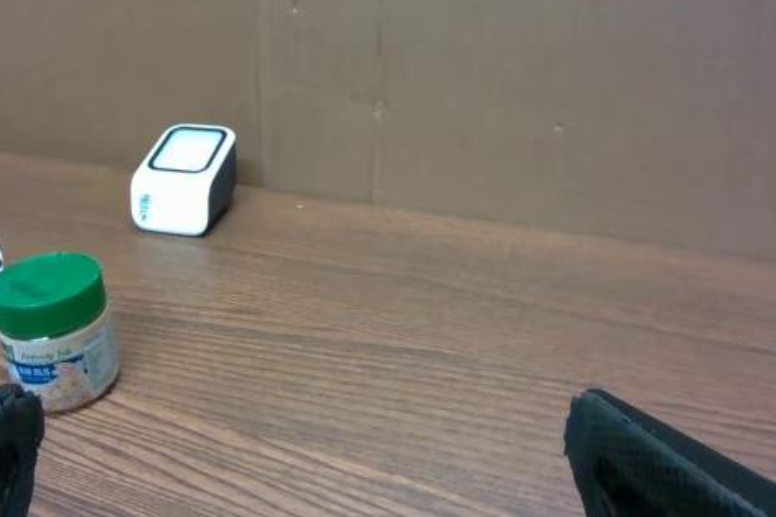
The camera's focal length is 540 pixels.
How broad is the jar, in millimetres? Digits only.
64
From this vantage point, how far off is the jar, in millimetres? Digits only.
311
